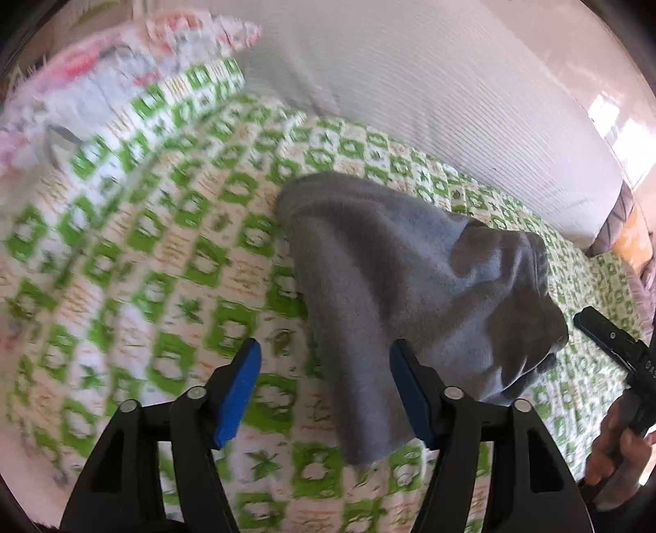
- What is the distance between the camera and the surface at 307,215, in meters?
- Roughly 0.182 meters from the viewpoint.
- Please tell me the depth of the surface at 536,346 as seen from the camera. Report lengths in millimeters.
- 170 millimeters or so.
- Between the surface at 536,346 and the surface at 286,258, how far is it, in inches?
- Close to 9.7 inches.
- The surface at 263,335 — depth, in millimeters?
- Roughly 162 millimeters from the viewpoint.
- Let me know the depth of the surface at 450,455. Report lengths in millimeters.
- About 46 millimeters.
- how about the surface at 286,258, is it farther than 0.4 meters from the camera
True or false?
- False.
